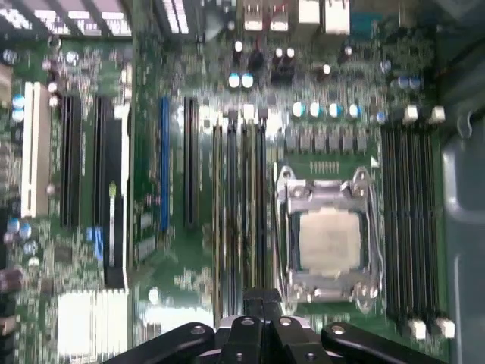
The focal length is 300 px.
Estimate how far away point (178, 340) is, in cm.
10.0
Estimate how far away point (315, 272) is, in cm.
20.7
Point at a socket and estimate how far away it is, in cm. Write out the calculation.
Pixel: (328, 241)
Edges: (286, 243), (377, 235)
Size in pixels = √((377 − 286)² + (243 − 235)²) = 91 px
Actual size ≈ 6.7 cm
Depth = focal length × actual size / size in pixels = 300 × 6.7 / 91 = 22.1 cm
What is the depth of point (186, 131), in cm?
21.0
